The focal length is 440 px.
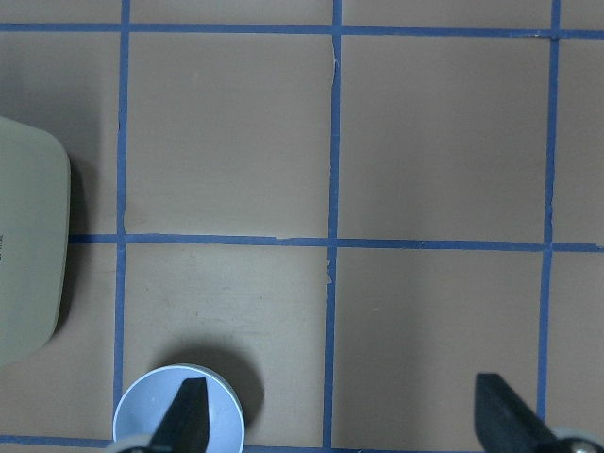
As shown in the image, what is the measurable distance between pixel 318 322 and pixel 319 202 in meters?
0.138

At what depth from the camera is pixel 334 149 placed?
49.9 cm

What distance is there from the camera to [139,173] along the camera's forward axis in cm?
50.4

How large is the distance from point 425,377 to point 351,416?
0.096 meters

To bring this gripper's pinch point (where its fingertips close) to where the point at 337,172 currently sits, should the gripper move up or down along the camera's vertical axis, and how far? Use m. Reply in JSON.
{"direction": "up", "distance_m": 0.121}

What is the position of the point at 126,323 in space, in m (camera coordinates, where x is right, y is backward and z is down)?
(-0.206, -0.508, 0.110)

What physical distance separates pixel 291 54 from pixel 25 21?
0.311 meters

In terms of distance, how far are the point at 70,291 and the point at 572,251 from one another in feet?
1.889

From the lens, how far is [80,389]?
510 mm

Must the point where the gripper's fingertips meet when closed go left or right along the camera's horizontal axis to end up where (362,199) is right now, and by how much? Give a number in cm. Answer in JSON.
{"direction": "right", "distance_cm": 5.4}

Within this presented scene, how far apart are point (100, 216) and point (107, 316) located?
116 mm

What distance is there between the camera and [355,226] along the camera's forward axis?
1.639 ft

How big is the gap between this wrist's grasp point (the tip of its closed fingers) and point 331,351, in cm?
35.3

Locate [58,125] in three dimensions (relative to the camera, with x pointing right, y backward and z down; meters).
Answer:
(-0.285, -0.505, -0.118)

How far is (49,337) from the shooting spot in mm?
489

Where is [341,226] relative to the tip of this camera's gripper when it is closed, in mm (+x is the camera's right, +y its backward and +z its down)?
(29, -340, -59)

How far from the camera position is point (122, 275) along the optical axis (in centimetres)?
50.6

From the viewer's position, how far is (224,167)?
0.502 meters

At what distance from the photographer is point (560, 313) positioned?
0.494m

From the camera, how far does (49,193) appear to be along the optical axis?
1.509 ft

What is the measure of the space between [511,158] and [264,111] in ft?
0.929

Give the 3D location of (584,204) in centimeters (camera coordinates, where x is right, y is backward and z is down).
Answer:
(31.5, -49.1, -2.7)
